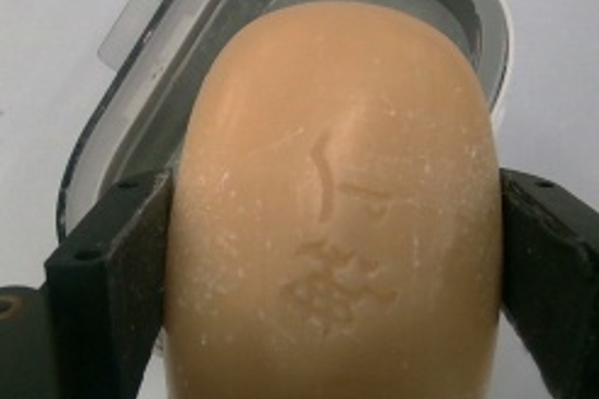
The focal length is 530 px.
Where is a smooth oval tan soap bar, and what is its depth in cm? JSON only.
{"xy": [329, 285], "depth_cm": 7.5}
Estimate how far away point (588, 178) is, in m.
0.180
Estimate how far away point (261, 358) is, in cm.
7.6
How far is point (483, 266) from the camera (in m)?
0.086
